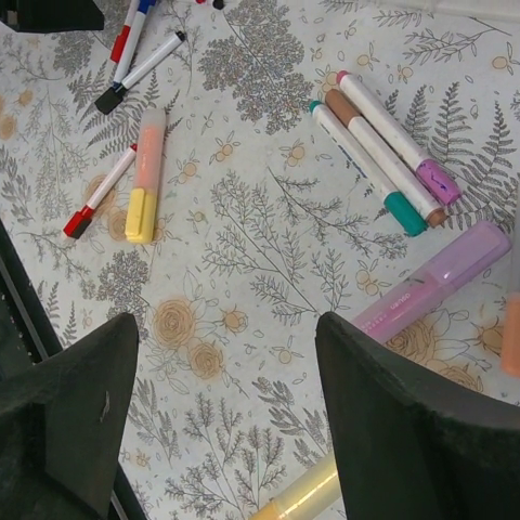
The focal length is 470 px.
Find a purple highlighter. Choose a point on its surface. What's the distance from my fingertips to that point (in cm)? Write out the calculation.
Where the fingertips would meet: at (226, 323), depth ~ 14.9 cm
Purple highlighter: at (437, 276), depth ~ 27.6 cm
Ahead = object depth - fingertip depth = 27.6 - 14.9 = 12.7 cm
Right of the fingertips ~ 12.4 cm
Down from the fingertips ~ -1.2 cm
Distance = sqrt(ahead**2 + right**2 + down**2) = sqrt(12.7**2 + 12.4**2 + (-1.2)**2) = 17.8 cm
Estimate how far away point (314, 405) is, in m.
0.315
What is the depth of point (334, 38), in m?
0.351
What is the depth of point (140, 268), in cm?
40.1
